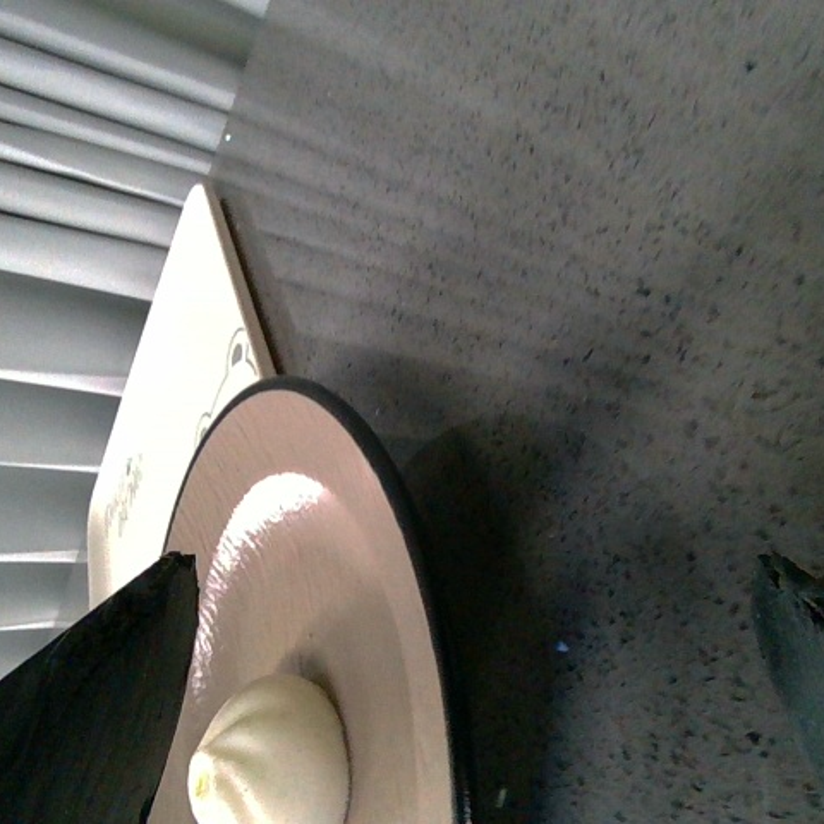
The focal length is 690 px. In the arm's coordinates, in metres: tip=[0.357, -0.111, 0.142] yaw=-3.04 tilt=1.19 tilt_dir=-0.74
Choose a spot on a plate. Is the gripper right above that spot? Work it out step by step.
Plate: pixel (292, 515)
Going straight down, the gripper lands at: (735, 581)
Error right in the picture ≈ -0.144 m
Error up in the picture ≈ 0.023 m
Picture right, in the arm's axes = (cos(yaw), sin(yaw)) = (cos(-3.04), sin(-3.04)) = (-0.995, -0.101)
Picture up, in the arm's axes = (-sin(yaw), cos(yaw)) = (0.101, -0.995)
Move = error right × picture right + error up × picture up = -0.144 × (-0.995, -0.101) + 0.023 × (0.101, -0.995) = (0.146, -0.008) m
Target = tip + move = (0.357, -0.111) + (0.146, -0.008) = (0.503, -0.119) m
Length of the move = √(0.146² + (-0.008)²) = 0.146 m
Lined up (within 0.02 m)? 0.146 ≥ 0.02, so no
